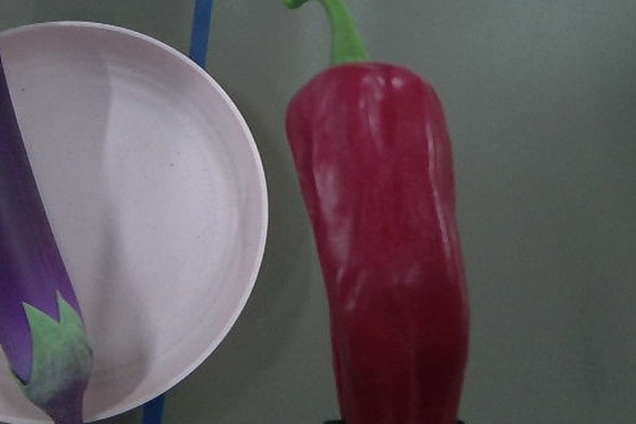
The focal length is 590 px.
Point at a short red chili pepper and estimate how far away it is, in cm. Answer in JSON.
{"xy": [367, 130], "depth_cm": 12.3}
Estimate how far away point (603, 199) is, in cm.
36.6
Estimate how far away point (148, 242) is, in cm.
32.2
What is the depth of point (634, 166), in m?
0.37
